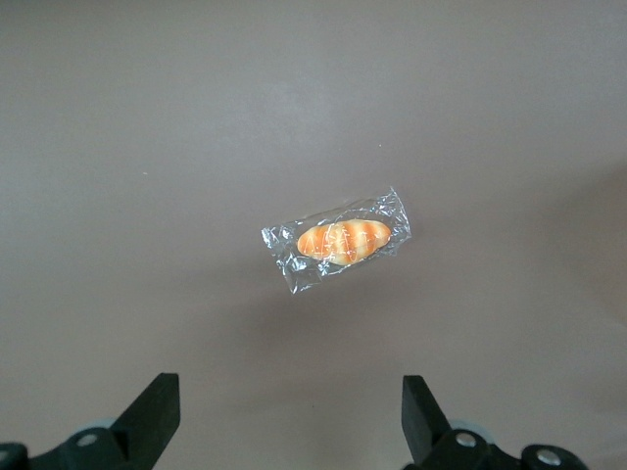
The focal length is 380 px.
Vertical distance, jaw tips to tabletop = 401 mm.
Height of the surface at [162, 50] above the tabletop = 0 mm.
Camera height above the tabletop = 550 mm.
